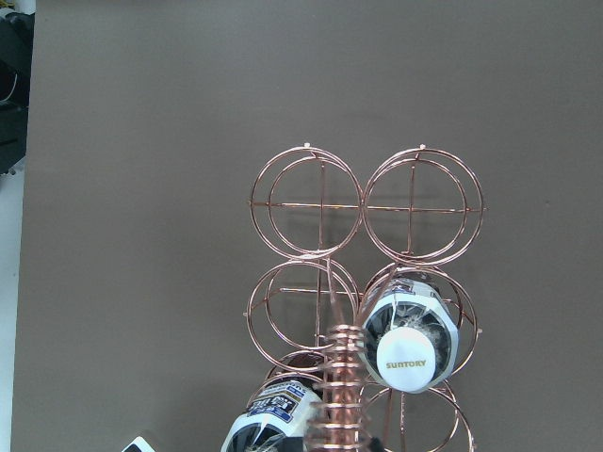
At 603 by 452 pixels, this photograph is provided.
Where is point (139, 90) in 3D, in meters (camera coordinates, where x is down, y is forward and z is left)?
(-0.150, 0.476, 0.176)

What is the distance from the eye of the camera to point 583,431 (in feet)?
1.40

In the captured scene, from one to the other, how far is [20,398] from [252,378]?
26.8 centimetres

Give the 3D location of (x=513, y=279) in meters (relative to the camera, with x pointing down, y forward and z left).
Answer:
(0.050, 0.436, -0.211)

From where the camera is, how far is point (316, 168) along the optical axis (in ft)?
1.50

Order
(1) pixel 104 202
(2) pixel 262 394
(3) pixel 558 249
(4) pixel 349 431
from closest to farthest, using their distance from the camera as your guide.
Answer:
(4) pixel 349 431, (2) pixel 262 394, (3) pixel 558 249, (1) pixel 104 202

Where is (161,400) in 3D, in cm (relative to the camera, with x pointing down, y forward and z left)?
(18.6, 47.3, 15.1)

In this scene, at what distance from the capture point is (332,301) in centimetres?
45.3

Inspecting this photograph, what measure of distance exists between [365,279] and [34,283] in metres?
0.36

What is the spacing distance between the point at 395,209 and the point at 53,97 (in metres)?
0.39

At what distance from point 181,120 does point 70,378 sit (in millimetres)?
309

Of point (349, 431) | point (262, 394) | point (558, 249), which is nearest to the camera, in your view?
point (349, 431)

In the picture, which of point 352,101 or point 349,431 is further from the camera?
point 352,101

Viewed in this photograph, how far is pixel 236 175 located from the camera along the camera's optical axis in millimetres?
466

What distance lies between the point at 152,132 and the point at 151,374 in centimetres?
26.2

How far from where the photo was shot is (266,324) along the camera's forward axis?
462 millimetres

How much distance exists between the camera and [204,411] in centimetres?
46.8

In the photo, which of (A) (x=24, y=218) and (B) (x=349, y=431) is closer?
(B) (x=349, y=431)

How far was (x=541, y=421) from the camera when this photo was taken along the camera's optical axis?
1.418 feet

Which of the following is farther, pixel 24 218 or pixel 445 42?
pixel 24 218

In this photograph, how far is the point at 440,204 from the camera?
44.4cm

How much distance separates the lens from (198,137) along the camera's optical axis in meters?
0.47

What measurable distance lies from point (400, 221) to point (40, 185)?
0.40 meters
